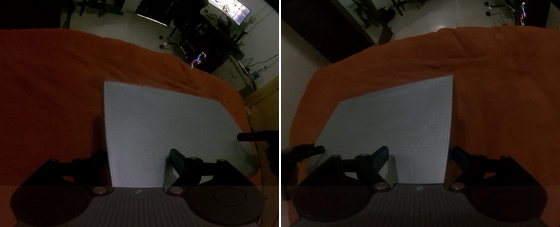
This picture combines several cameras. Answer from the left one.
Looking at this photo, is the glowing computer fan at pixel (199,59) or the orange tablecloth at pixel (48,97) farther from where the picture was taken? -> the glowing computer fan
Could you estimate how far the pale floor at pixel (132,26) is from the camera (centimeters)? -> 171.0cm
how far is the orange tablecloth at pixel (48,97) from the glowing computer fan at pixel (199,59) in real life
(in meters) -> 1.364m
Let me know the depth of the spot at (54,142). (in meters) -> 0.231m
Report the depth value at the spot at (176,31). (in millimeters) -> 1854mm
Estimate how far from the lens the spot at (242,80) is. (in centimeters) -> 80.6cm
